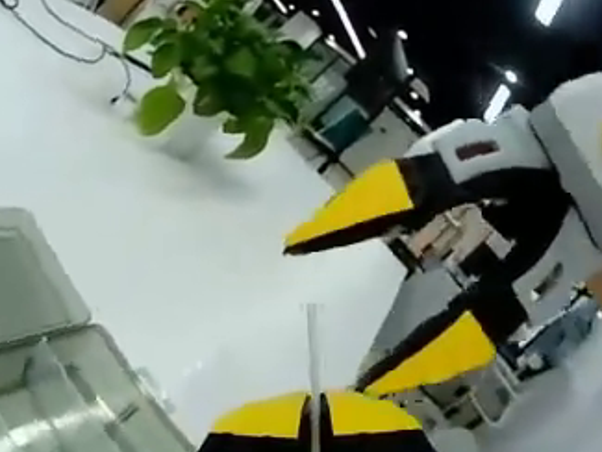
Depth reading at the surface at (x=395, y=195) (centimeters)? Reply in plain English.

The camera is separated from the surface at (x=395, y=195) by 13.5 centimetres.

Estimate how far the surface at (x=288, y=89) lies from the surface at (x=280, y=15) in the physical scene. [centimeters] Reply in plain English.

Measured in 3D, the distance from the surface at (x=280, y=15) to the surface at (x=288, y=89) is 550.9 centimetres.

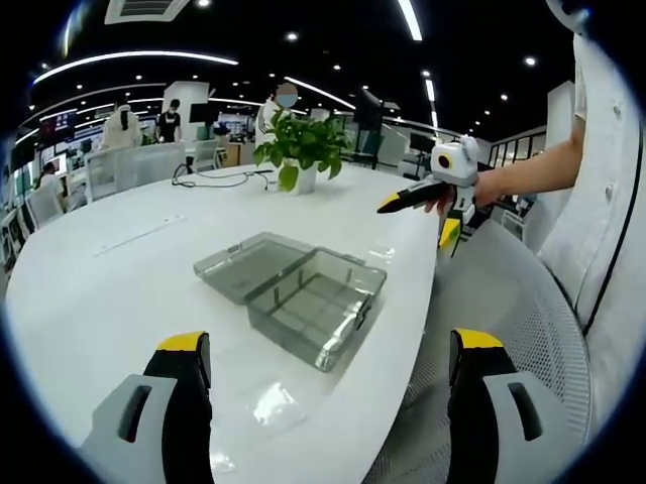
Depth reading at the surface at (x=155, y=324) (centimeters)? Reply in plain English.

The camera is separated from the surface at (x=155, y=324) by 18.7 centimetres.

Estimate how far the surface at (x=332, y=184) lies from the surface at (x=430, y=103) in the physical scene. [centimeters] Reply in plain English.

Measured in 3D, the distance from the surface at (x=430, y=103) to the surface at (x=332, y=184) is 517.9 centimetres.

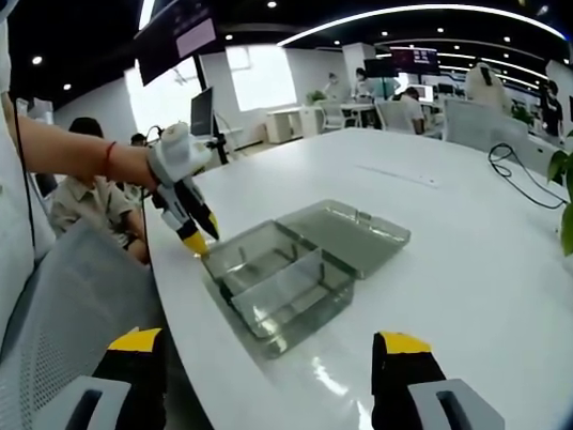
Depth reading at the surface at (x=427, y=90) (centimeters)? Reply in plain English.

The camera is separated from the surface at (x=427, y=90) by 201.1 centimetres.

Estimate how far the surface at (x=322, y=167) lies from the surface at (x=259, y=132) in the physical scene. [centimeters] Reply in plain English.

Measured in 3D, the distance from the surface at (x=259, y=132) to the surface at (x=322, y=167) is 493.8 centimetres.

